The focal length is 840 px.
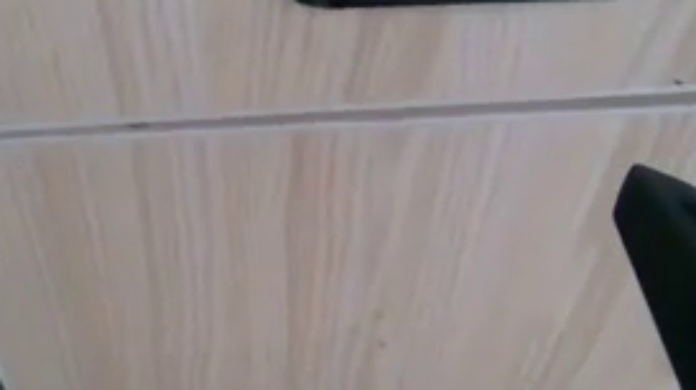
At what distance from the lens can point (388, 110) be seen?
15.18 inches

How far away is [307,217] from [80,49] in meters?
0.154

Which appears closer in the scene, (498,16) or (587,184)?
(498,16)

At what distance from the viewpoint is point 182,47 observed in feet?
1.098

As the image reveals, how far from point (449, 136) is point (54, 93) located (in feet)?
0.598

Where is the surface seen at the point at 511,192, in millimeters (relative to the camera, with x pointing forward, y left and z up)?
(445, -81, 0)

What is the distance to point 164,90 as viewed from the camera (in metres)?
0.351

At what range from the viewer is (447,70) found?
372 mm

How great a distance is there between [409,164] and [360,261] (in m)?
0.074

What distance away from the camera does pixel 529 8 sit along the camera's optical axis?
352mm

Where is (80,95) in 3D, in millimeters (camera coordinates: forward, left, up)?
(345, 114, 42)

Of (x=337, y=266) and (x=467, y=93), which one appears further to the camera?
(x=337, y=266)

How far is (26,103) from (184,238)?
0.385ft

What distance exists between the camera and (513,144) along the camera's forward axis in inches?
16.49

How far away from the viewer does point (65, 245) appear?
1.358ft

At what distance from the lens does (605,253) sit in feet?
1.607

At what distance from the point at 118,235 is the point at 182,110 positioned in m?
0.091

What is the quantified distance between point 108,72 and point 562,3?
0.186 metres

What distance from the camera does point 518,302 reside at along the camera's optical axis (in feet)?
1.674

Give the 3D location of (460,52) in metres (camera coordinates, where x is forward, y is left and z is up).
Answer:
(0.365, -0.045, 0.059)

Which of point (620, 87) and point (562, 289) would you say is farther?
point (562, 289)
